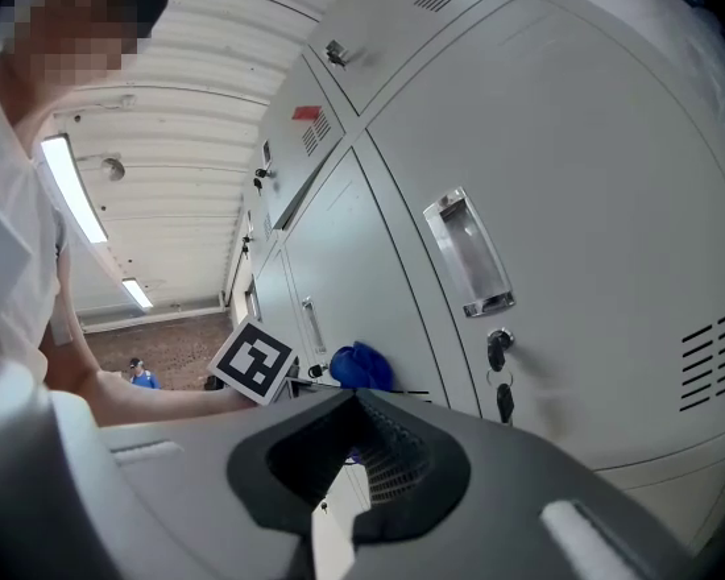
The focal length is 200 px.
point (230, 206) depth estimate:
81 in
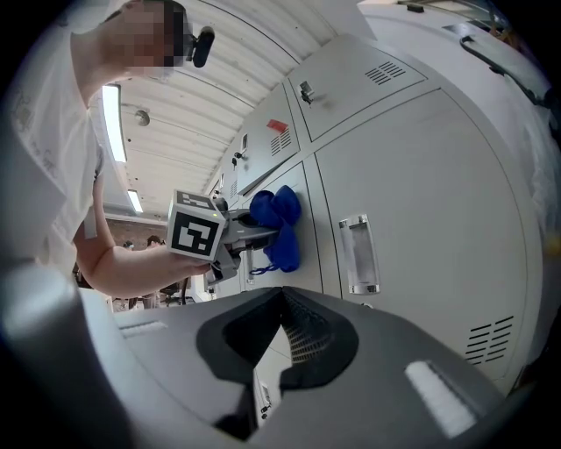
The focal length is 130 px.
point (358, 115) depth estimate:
7 in
